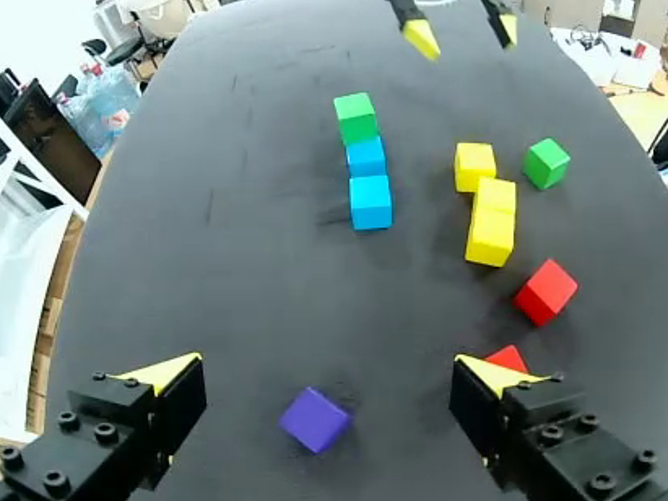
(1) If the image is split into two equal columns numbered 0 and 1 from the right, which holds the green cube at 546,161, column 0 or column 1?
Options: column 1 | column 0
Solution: column 0
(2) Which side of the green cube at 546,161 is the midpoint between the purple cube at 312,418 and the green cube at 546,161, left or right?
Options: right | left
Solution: left
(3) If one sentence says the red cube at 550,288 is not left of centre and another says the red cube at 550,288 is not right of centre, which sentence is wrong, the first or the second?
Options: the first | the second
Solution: the second
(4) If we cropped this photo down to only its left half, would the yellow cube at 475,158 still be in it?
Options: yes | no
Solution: no
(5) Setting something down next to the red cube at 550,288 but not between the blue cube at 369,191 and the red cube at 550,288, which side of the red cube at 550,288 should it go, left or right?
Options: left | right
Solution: right
